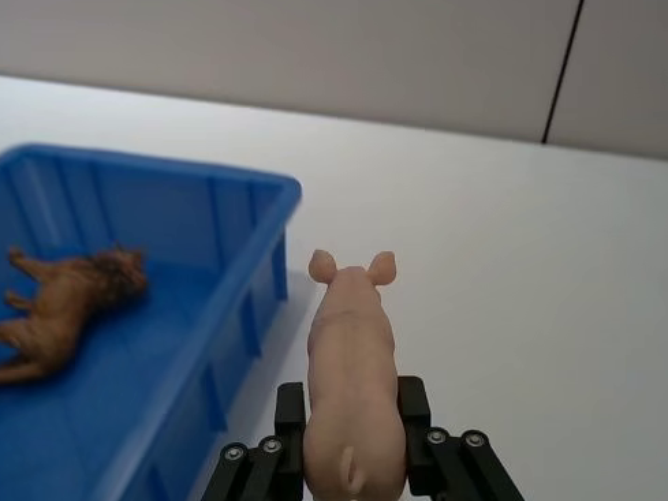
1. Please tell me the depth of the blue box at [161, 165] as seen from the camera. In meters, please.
0.303 m
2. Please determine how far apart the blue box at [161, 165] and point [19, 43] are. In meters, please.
0.398 m
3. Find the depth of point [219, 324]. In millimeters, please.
209 mm
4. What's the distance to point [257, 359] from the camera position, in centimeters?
28.5 cm
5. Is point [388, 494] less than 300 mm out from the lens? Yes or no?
yes
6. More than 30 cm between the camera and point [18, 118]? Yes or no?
yes
